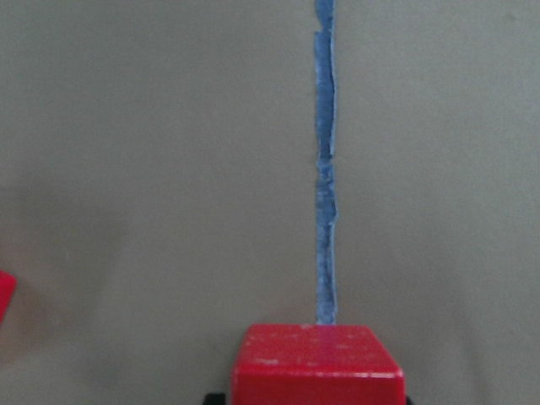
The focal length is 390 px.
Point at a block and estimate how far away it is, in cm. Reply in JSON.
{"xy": [289, 364], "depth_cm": 11.1}
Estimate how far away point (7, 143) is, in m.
0.173
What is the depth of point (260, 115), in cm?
17.0
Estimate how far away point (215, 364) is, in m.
0.164
